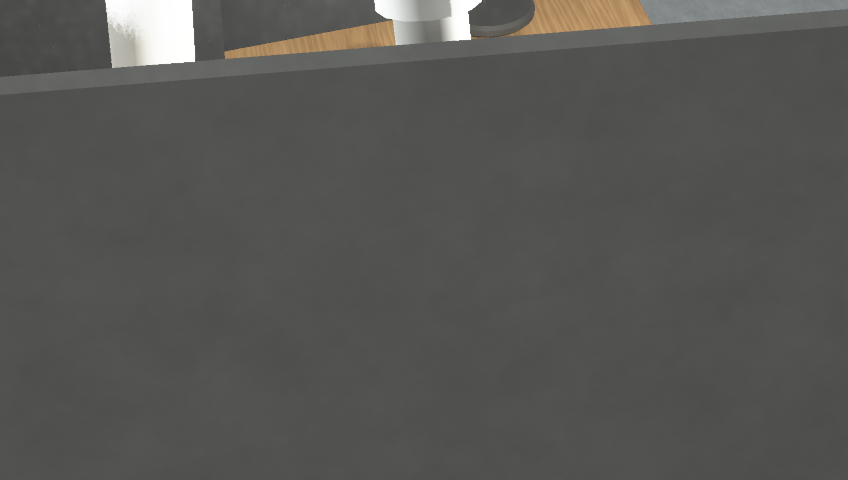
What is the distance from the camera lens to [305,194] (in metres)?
1.007

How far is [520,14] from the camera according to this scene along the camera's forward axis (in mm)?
2144

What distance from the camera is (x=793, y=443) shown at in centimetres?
123.7

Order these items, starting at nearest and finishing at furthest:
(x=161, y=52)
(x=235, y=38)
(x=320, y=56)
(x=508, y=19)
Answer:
(x=320, y=56) → (x=161, y=52) → (x=235, y=38) → (x=508, y=19)

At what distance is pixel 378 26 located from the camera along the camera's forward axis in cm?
215.0

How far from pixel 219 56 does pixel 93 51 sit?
0.466 feet

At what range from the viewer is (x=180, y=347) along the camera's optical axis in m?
1.069

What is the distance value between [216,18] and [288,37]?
111mm

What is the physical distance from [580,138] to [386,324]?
19.1cm

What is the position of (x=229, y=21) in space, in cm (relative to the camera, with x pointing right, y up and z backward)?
(-22.5, 25.3, -181.8)

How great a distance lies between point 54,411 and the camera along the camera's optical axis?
1086 millimetres

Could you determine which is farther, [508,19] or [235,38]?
[508,19]

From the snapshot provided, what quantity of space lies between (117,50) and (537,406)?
494mm

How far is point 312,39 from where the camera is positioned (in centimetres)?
212.2

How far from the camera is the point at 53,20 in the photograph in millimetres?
1736

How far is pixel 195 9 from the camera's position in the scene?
1.762 metres

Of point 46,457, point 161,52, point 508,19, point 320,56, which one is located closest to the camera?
point 320,56

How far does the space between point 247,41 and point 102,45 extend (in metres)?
0.170

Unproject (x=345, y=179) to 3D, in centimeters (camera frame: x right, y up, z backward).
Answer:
(-5.0, 3.9, -100.5)

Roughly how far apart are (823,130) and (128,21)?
60.1 cm

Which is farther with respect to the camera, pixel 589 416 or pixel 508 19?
pixel 508 19

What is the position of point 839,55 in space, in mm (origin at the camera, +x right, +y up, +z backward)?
(267, 119, -1011)
